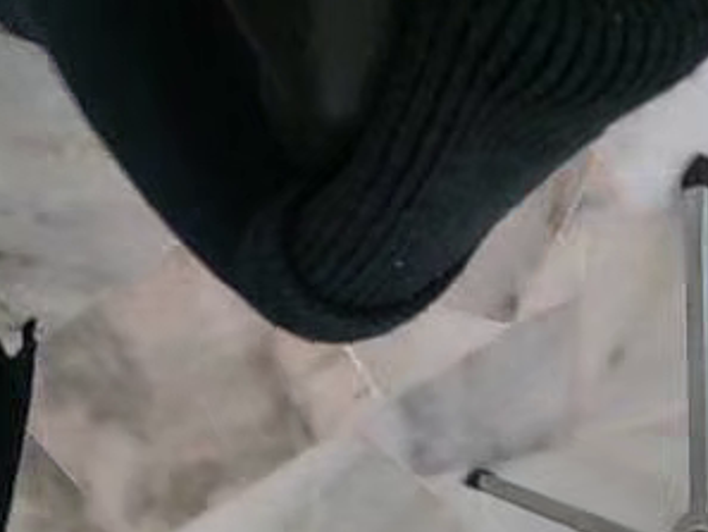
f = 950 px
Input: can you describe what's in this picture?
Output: a dark, ribbed piece of fabric fills much of the top of the view, hanging down in a rounded fold. below it is a floor of pale, marbled tiles in pinkish and grey tones. some grey metal bars with black ends show at the lower right, and there's something black at the left edge.
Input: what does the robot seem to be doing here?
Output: probably handling some dark fabric
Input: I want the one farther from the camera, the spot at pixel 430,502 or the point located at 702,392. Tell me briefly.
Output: The more distant is the spot at pixel 430,502.
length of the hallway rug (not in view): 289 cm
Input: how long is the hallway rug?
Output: the hallway rug is 289 cm long.
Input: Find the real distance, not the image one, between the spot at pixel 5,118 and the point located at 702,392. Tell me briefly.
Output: Somewhere around 62.1 centimetres.
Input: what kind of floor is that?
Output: pale marbled tile
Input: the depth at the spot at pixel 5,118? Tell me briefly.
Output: 75.4 centimetres, roughly.
